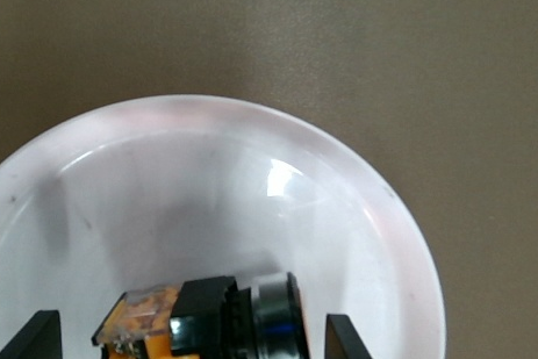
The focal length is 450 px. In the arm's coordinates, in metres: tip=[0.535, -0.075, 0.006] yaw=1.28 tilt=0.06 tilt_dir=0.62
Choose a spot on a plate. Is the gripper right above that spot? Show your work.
Plate: pixel (171, 188)
Going straight down, the gripper lands at: (197, 324)
Offset right in the picture ≈ -0.008 m
Offset up in the picture ≈ 0.049 m
Picture right, in the arm's axes = (cos(yaw), sin(yaw)) = (cos(1.28), sin(1.28)) = (0.287, 0.958)
Picture up, in the arm's axes = (-sin(yaw), cos(yaw)) = (-0.958, 0.287)
Move = offset right · picture right + offset up · picture up = -0.008 · (0.287, 0.958) + 0.049 · (-0.958, 0.287) = (-0.049, 0.006) m
Target = tip + move = (0.535, -0.075) + (-0.049, 0.006) = (0.486, -0.069) m
Length of the move = √((-0.049)² + 0.006²) = 0.049 m
Lined up (within 0.02 m)? 0.049 ≥ 0.02, so no
